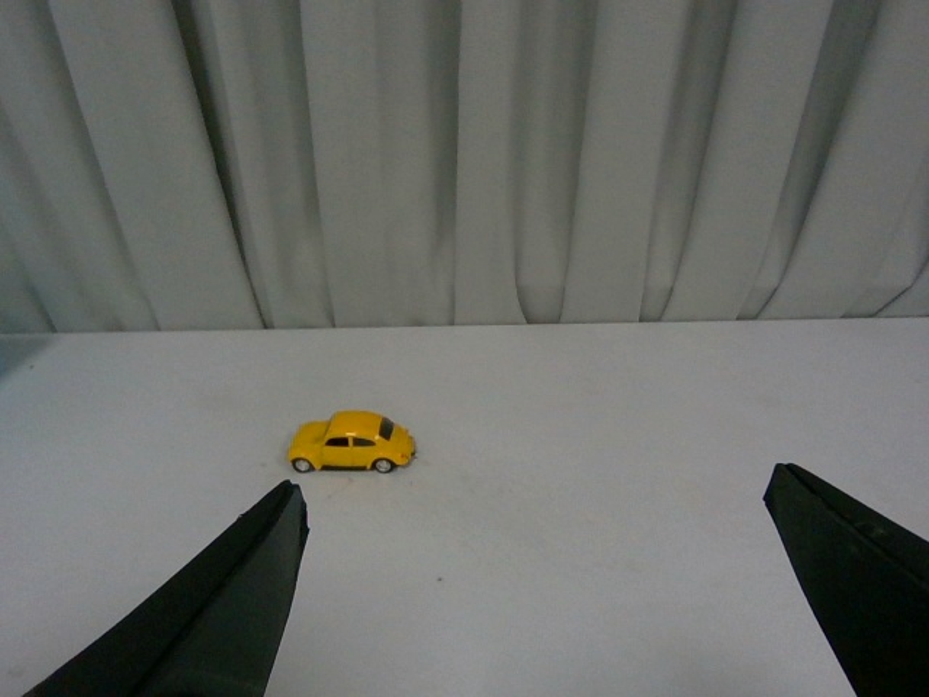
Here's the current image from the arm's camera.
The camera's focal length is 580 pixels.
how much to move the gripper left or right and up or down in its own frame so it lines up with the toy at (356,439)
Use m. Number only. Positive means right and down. [-0.095, 0.216]
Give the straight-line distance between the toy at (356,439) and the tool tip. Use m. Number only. 0.370
